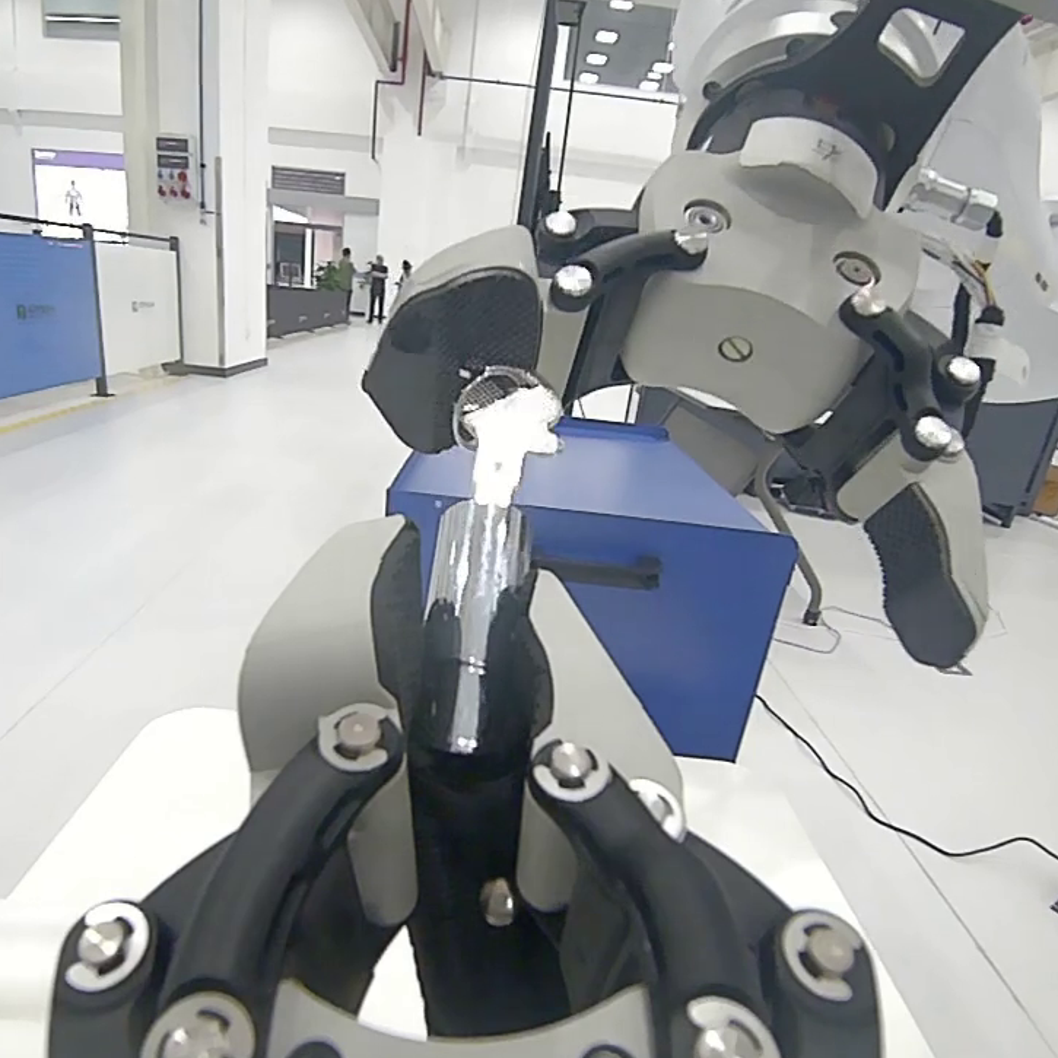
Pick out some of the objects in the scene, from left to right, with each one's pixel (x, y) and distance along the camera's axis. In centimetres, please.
1. white barrier panel: [136, 283]; 518.2 cm
2. blue metal box: [679, 584]; 69.1 cm

